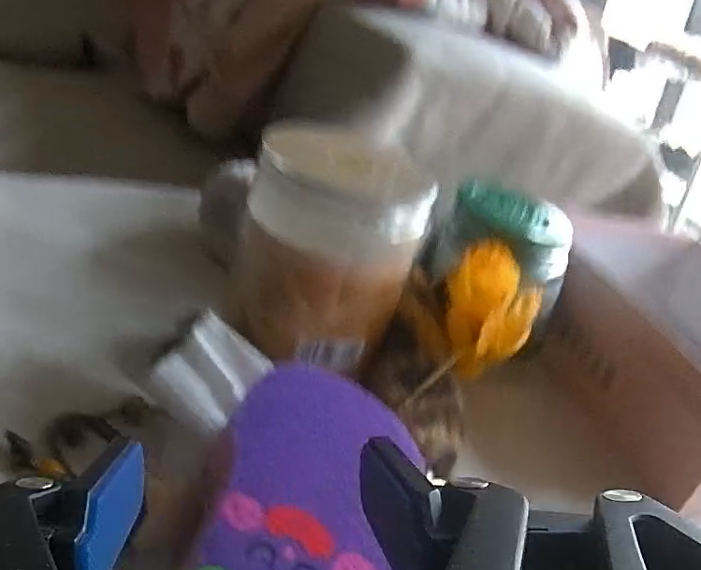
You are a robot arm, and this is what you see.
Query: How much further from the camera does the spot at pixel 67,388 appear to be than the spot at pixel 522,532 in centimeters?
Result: about 17.1 cm
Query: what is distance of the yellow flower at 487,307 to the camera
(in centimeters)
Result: about 29.7 cm
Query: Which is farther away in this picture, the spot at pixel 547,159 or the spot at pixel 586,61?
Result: the spot at pixel 586,61
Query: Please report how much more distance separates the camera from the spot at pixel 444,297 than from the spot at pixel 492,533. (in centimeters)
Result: about 24.7 cm
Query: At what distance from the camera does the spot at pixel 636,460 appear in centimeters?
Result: about 32.5 cm
